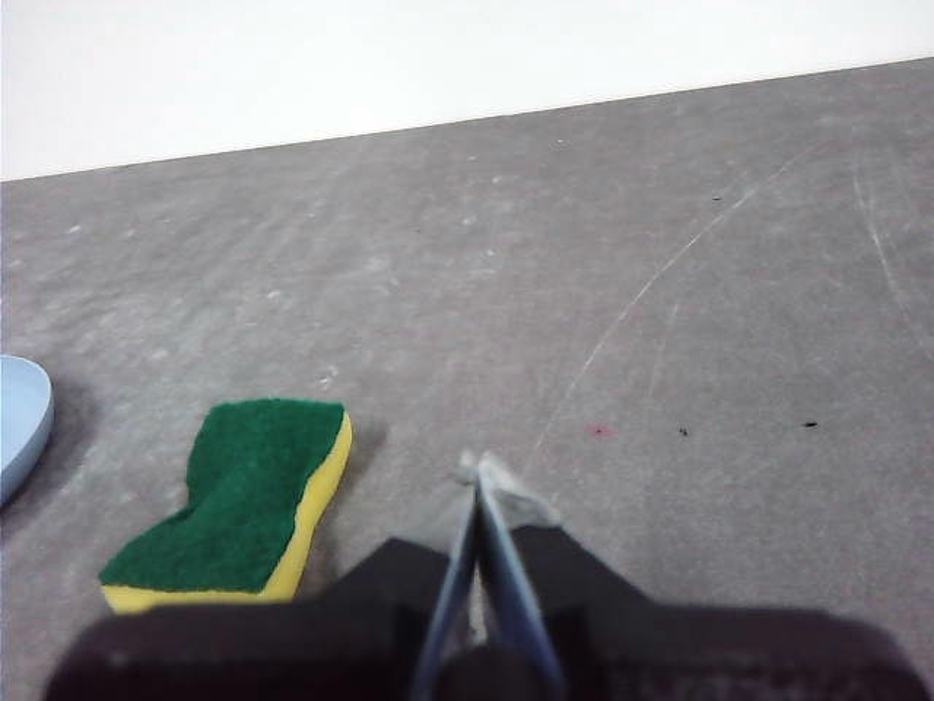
Query: Give me the range from the camera to the sponge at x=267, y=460.
Result: 10.8 in.
Query: quick check: the sponge left or right of the tool tip
Result: Left.
